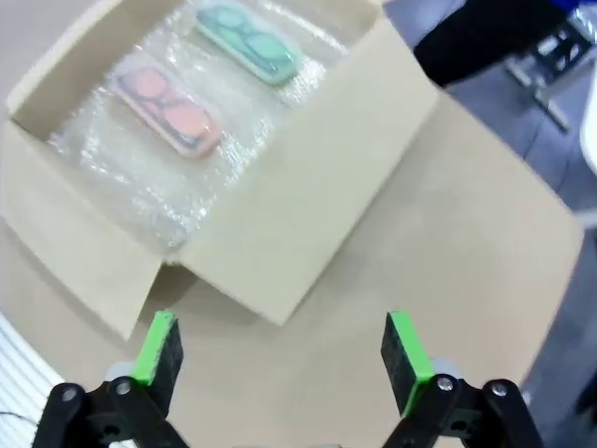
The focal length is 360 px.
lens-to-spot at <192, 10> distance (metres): 0.417
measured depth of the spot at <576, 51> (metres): 1.463
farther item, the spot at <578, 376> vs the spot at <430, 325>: spot at <578, 376>
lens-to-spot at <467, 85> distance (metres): 1.508
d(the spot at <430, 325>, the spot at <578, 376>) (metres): 1.727
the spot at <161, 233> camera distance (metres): 0.367
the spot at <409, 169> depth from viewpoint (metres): 0.435
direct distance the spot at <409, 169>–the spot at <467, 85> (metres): 1.393
